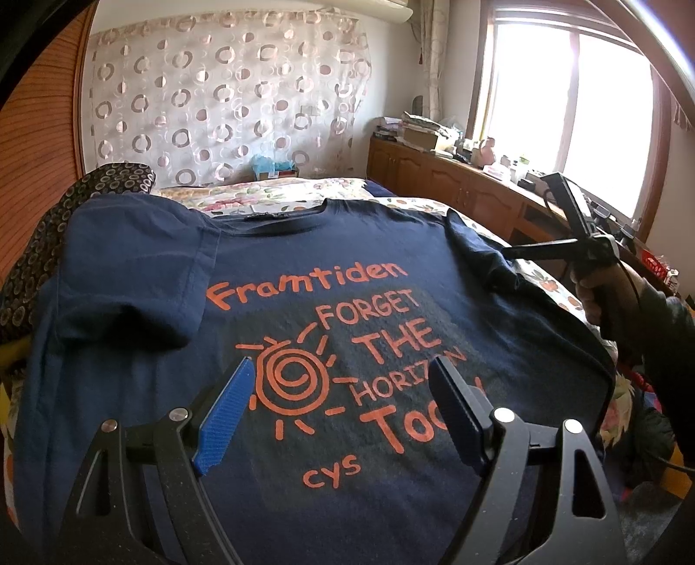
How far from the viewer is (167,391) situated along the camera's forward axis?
0.444 feet

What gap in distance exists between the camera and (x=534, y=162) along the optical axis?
129.7 centimetres

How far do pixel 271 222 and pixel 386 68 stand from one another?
7.502ft

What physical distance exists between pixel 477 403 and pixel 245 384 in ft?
0.287

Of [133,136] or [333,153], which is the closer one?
[133,136]

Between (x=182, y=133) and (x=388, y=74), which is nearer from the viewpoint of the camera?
(x=182, y=133)

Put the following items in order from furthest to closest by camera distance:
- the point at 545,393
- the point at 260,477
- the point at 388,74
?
the point at 388,74 > the point at 545,393 > the point at 260,477

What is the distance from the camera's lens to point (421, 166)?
164.1cm

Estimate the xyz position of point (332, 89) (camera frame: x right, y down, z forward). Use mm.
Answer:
(-66, -1560, 1637)

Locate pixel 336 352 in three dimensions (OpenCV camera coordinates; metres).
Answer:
(-0.003, 0.041, 0.185)

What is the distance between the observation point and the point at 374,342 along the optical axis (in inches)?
7.73

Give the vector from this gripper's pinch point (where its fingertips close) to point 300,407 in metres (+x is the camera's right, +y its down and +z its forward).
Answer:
(-0.024, 0.032, 0.017)

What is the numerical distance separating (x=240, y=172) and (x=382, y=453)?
2.062 meters

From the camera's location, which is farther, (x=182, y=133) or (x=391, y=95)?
(x=391, y=95)

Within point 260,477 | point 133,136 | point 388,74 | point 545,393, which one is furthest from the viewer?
point 388,74

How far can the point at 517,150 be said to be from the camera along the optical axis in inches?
54.30

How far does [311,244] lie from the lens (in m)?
0.294

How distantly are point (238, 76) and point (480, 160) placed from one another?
1740 millimetres

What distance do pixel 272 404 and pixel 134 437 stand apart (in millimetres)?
95

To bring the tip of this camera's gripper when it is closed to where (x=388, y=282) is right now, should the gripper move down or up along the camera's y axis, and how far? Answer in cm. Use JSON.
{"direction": "up", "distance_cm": 4.6}

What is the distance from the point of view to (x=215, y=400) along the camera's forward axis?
0.078 metres

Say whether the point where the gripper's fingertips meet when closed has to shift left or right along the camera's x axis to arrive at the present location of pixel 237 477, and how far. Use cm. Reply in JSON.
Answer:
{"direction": "left", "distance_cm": 5.3}

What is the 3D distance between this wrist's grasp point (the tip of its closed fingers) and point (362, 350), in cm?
6.1

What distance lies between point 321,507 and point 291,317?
138mm

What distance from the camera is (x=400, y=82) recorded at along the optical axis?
1785mm

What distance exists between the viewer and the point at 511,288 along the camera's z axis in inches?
9.75

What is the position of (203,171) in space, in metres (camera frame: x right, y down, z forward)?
(-0.996, -0.884, 1.639)
